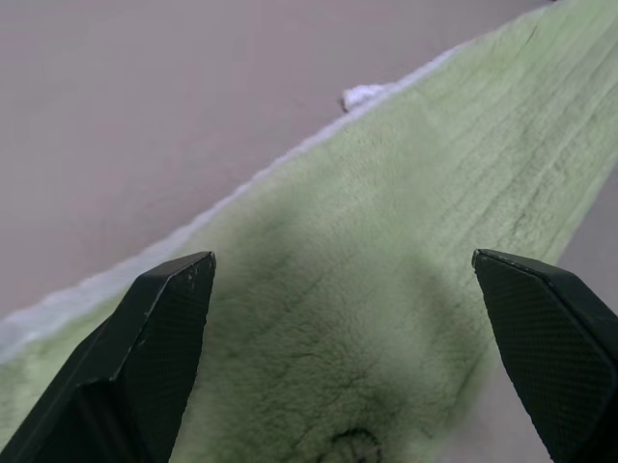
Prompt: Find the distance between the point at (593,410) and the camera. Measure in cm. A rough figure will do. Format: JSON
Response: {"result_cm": 6}

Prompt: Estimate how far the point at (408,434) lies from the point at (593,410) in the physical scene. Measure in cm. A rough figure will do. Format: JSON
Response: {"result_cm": 5}

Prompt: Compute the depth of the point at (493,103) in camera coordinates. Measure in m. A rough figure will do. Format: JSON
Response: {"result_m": 0.19}

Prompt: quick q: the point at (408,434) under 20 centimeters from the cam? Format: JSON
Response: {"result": true}

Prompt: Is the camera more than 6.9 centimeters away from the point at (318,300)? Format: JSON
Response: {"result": true}

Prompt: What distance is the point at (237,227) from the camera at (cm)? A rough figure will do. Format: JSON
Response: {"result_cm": 12}

